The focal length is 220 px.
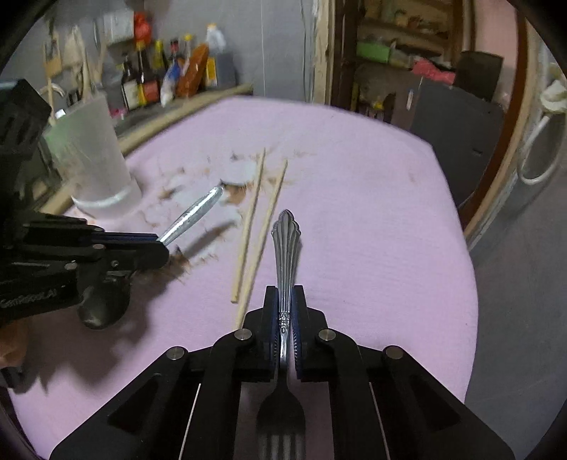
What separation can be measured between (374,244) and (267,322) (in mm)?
109

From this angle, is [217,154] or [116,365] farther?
[217,154]

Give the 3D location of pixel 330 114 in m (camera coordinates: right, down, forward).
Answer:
(0.088, -0.220, 0.343)

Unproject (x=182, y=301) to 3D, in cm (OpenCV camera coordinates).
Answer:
(-6.6, 4.3, 13.0)

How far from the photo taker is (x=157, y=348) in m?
0.11

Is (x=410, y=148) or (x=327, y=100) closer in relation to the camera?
(x=410, y=148)

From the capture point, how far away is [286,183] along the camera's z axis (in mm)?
212

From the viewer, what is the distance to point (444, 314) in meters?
0.11

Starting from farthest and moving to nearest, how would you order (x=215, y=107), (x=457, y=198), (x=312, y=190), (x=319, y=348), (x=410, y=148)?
(x=457, y=198)
(x=215, y=107)
(x=410, y=148)
(x=312, y=190)
(x=319, y=348)

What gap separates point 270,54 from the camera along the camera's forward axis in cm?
50.2

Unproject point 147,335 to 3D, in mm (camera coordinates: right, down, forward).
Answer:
(-86, 64, 111)

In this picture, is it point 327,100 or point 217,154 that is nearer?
point 217,154

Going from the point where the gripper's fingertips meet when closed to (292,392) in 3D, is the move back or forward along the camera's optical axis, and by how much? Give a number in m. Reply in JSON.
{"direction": "back", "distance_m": 0.035}

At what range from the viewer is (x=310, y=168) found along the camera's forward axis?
0.755 feet

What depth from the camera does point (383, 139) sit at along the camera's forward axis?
290 mm

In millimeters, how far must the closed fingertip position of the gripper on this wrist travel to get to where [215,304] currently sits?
43

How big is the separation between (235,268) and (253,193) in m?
0.08

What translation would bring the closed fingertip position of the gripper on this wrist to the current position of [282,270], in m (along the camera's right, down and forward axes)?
(-0.001, -0.015, 0.010)

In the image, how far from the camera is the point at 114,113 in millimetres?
550

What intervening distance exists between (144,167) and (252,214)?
7.79 inches

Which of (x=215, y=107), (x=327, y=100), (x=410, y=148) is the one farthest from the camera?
(x=327, y=100)

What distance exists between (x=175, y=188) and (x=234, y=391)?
0.683 ft

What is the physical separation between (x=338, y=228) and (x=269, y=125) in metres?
0.23

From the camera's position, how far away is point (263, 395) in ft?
0.31

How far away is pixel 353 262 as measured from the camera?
0.485 feet

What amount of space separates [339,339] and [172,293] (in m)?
0.11

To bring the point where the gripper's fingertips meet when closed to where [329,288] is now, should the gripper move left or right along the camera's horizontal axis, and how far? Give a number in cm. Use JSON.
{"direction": "right", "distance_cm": 3.0}
